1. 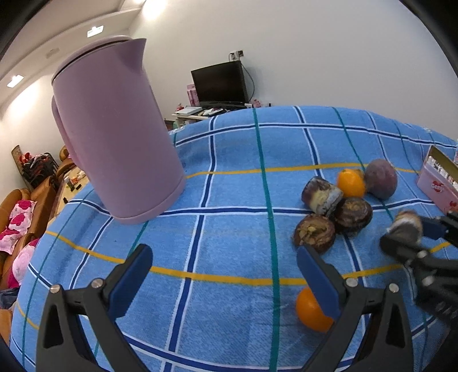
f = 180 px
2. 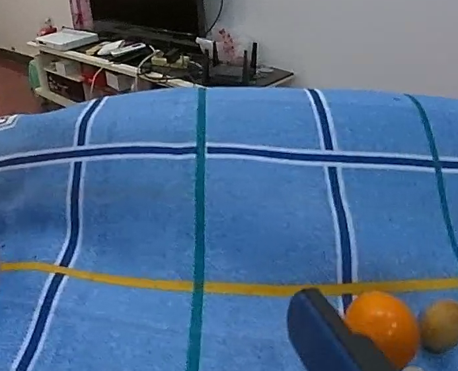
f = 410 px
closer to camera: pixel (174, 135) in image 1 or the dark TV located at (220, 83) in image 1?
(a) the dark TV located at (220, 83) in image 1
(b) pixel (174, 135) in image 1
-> (b)
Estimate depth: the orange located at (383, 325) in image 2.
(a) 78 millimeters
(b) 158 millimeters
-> (b)
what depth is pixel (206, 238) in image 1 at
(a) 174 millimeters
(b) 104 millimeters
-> (a)
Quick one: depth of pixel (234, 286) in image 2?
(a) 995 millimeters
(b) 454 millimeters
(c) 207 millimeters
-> (c)
